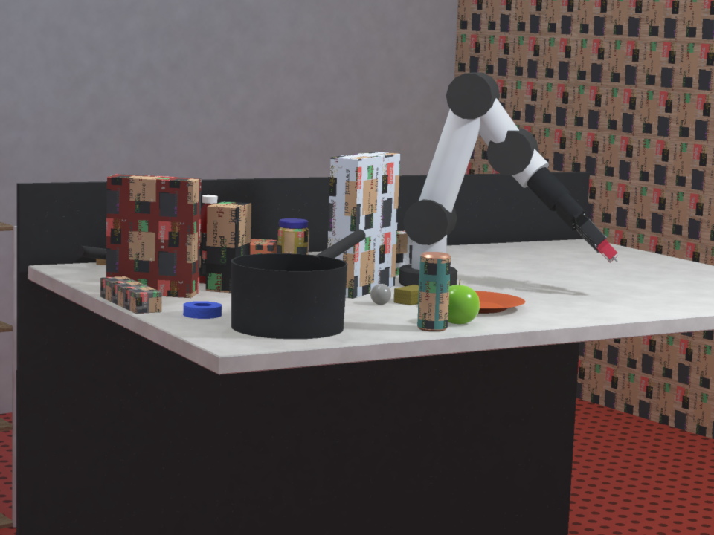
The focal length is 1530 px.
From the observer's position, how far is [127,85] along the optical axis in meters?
5.719

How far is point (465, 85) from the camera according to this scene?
301.1 centimetres

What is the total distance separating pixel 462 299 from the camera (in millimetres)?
2694

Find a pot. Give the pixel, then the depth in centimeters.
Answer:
(291,293), 253.2 centimeters

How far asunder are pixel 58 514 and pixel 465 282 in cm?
102.8

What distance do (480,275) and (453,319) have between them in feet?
1.946

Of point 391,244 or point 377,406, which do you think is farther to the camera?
point 377,406

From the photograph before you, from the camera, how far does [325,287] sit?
8.378 feet

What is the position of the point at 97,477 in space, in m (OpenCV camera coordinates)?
(-0.573, 0.464, 3.376)

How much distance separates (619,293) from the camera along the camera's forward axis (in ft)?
10.216

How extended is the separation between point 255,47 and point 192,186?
3257 mm

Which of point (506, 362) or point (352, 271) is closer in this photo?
point (352, 271)

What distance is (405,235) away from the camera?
3.241 metres

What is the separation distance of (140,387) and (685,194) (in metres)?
2.875

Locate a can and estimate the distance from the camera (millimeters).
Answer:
(433, 291), 2637 millimeters

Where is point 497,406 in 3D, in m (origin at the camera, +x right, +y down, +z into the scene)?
(0.360, 0.357, 3.906)

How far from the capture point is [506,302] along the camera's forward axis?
2.915m

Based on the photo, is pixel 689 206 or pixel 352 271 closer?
pixel 352 271

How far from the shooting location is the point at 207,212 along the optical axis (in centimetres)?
304.3
